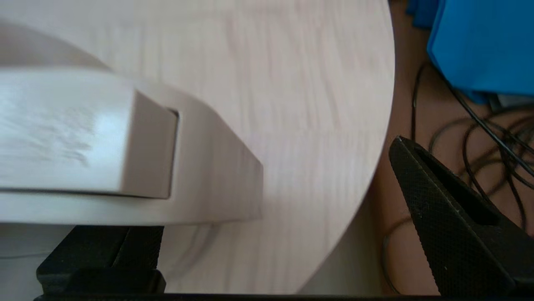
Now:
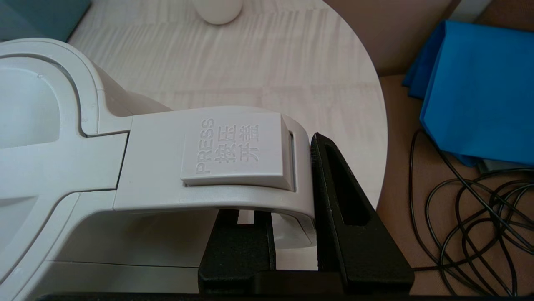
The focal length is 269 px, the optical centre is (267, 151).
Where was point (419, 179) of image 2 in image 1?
[424, 121]
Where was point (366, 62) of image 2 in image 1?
out of view
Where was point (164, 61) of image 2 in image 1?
out of view
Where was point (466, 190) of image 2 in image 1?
[476, 129]
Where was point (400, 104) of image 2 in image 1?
[403, 36]
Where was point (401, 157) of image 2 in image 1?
[403, 97]
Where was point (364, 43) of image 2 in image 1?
out of view
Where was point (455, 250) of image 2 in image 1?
hidden
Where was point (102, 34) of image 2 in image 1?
out of view
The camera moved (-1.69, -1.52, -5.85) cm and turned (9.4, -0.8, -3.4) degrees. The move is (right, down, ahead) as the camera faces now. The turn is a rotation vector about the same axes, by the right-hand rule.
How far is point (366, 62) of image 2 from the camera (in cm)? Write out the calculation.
In image 1: out of view, so can't triangulate
Depth by eye: about 33.6 cm
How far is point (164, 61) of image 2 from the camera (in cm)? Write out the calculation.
In image 1: out of view, so can't triangulate
Depth by eye: about 38.9 cm
